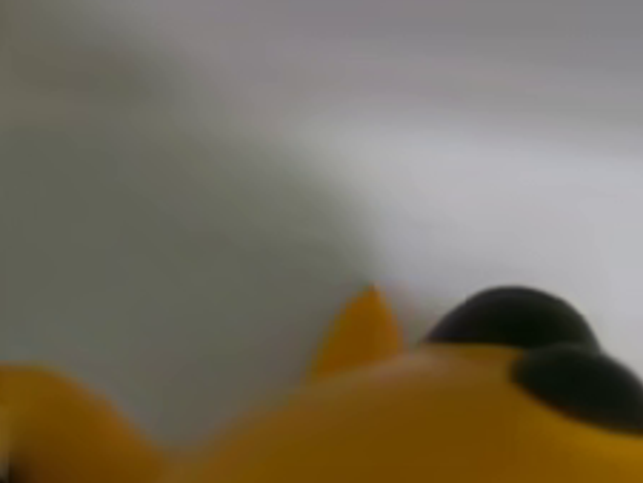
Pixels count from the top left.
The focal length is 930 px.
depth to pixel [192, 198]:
17.2cm
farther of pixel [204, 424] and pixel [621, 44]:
Pixel [621, 44]
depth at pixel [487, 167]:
17.5cm
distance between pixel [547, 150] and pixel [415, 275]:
3.6cm
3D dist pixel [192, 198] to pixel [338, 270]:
3.0cm
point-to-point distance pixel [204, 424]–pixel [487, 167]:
7.0cm
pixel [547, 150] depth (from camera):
17.7cm
